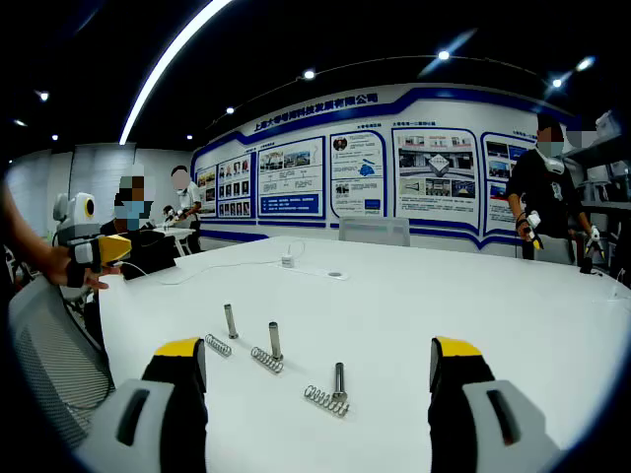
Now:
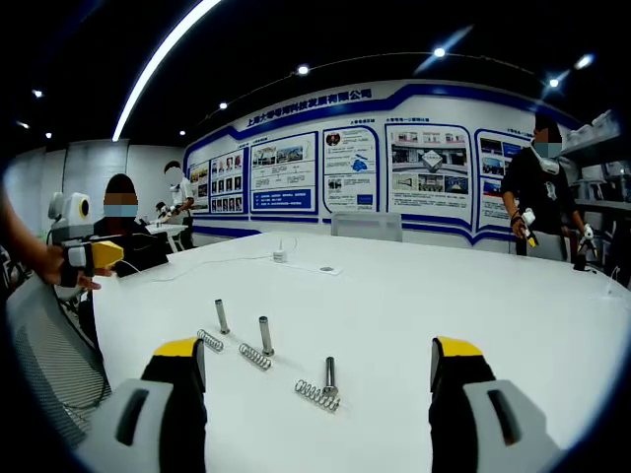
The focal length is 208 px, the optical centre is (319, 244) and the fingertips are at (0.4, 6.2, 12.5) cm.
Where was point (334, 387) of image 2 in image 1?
[344, 393]
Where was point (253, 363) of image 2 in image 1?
[266, 366]
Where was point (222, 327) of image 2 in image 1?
[230, 332]
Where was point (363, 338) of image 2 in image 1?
[370, 343]
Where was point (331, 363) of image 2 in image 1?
[340, 369]
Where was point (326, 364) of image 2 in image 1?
[336, 369]
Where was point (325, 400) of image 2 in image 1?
[335, 405]
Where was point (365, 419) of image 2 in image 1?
[372, 423]
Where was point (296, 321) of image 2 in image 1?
[304, 326]
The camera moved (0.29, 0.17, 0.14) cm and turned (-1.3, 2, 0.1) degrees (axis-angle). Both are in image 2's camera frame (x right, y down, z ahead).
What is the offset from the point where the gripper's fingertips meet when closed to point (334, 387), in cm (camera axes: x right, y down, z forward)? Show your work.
Match in image 1: (344, 393)
Lens distortion: too large to triangulate
Estimated depth: about 18.1 cm
Right of the camera: about 1.6 cm
Down from the camera: about 15.1 cm
Offset = (right, down, depth) - fingertips = (1.6, 15.1, 18.1) - (0.4, 6.2, 12.5) = (1.2, 8.9, 5.6) cm
Between the fingers? no
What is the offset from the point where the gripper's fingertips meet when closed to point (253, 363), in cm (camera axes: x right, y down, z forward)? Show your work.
Match in image 1: (266, 366)
Lens distortion: too large to triangulate
Estimated depth: about 23.0 cm
Right of the camera: about -8.5 cm
Down from the camera: about 15.5 cm
Offset = (right, down, depth) - fingertips = (-8.5, 15.5, 23.0) - (0.4, 6.2, 12.5) = (-8.9, 9.3, 10.5) cm
Between the fingers? no
